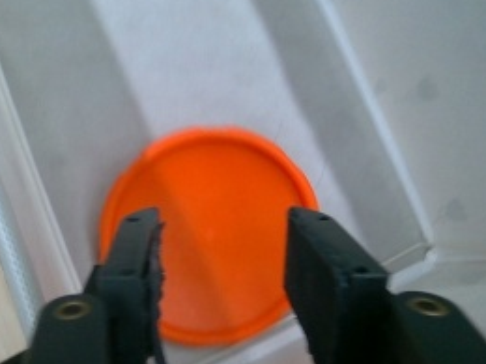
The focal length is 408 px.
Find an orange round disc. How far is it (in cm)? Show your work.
Location: (212, 226)
Opposite edges: (172, 340), (234, 125)
Size in the image = √((234 - 172)² + (340 - 125)²) = 224 px
Physical size ≈ 15.8 cm
Depth = focal length × physical size / size in the image = 408 × 15.8 / 224 = 28.8 cm
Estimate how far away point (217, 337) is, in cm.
28.6
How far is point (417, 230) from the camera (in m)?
0.327
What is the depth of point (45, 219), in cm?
28.3
